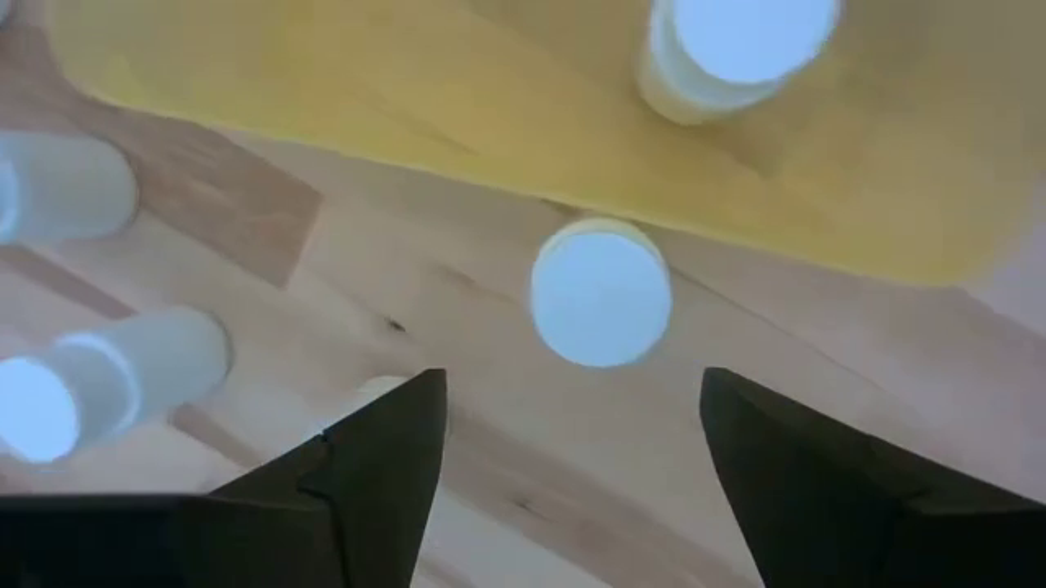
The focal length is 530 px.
Prompt: How many centimeters is the bottle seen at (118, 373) from the camera along each axis? The axes are x right, y down, z forward; give signed x, y, z.
Response: (-14.0, 2.6, 18.0)

